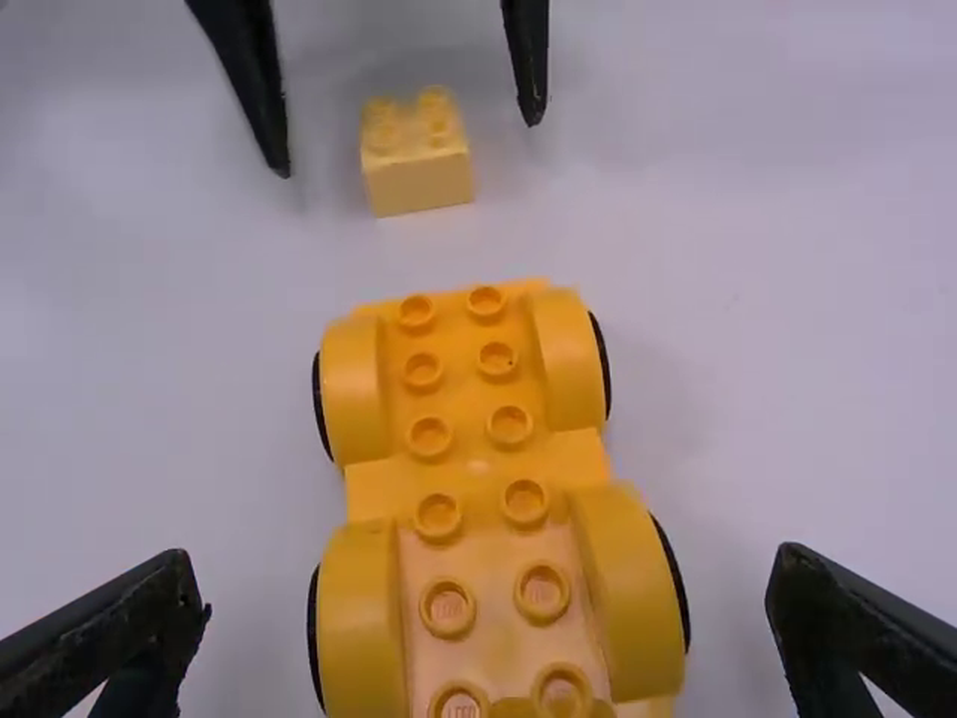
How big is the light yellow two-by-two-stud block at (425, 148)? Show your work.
Physical size ≈ 3.2 cm
Endpoints: (360, 160), (466, 141)
Size in pixels = √((466 − 360)² + (160 − 141)²) = 108 px
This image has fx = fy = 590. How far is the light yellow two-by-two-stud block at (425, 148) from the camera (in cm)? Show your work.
Depth = focal length × physical size / size in pixels = 590 × 3.2 / 108 = 17.5 cm
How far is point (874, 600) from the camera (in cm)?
7.2
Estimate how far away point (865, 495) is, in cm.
12.7
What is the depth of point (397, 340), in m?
0.13
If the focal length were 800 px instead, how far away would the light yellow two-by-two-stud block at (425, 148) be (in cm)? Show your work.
Depth = focal length × physical size / size in pixels = 800 × 3.2 / 108 = 23.7 cm
